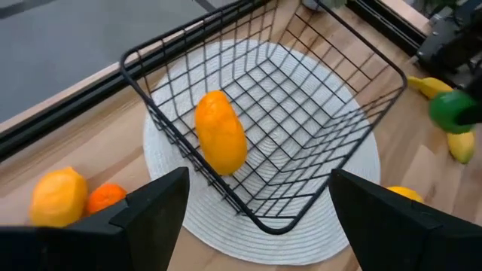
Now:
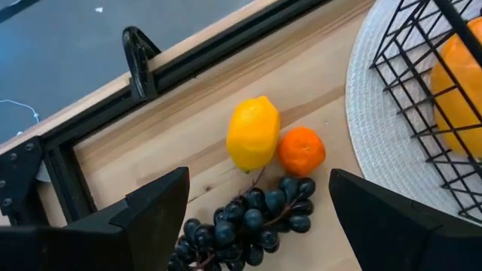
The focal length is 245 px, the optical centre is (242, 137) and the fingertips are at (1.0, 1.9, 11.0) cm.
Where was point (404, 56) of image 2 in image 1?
[179, 120]
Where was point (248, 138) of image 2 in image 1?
[49, 204]
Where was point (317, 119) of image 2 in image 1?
[123, 175]
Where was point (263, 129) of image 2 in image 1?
[65, 193]
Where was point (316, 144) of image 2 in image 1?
[118, 194]
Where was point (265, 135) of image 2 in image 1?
[66, 198]
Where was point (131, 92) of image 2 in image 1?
out of view
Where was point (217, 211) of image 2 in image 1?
out of view
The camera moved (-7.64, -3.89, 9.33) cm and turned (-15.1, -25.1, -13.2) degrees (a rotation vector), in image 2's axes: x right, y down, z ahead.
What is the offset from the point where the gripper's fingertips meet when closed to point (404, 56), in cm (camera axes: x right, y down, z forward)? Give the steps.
In image 1: (179, 120)
Lens distortion: small
Corrected for the turn = (179, 120) rotated by (15.1, 25.1, 13.2) degrees = (301, 50)
Shift in x = 301 - 404 = -103 px
Pixels from centre = 301 - 242 = 59 px
Depth = (focal length * move right - pixels from centre * move ahead) / shift = (245 * (-7.64) - 59 * 9.33) / (-103) = (-1871.8 - 550.47) / (-103) = -2422.27 / (-103) = 23.5 cm
Right of the camera: about 15.7 cm
Down from the camera: about -7.9 cm
From the fingertips = (right, down, depth) - fingertips = (15.7, -7.9, 23.5) - (1.0, 1.9, 11.0) = (14.7, -9.8, 12.5) cm
If I closed now, would that point be between the fingertips? no
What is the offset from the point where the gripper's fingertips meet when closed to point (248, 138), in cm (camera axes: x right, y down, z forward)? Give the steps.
In image 1: (49, 204)
Lens distortion: small
Corrected for the turn = (49, 204) rotated by (15.1, 25.1, 13.2) degrees = (185, 106)
Shift in x = 185 - 248 = -63 px
Pixels from centre = 185 - 242 = -57 px
Depth = (focal length * move right - pixels from centre * move ahead) / shift = (245 * (-7.64) - (-57) * 9.33) / (-63) = (-1871.8 - (-531.81)) / (-63) = -1339.99 / (-63) = 21.3 cm
Right of the camera = (x - centre x) * depth / focal length = (248 - 242) * 21.3 / 245 = 0.5 cm
Down from the camera = (y - centre y) * depth / focal length = (138 - 137) * 21.3 / 245 = 0.1 cm
From the fingertips = (right, down, depth) - fingertips = (0.5, 0.1, 21.3) - (1.0, 1.9, 11.0) = (-0.5, -1.8, 10.3) cm
If I closed now, would that point be between the fingertips? no
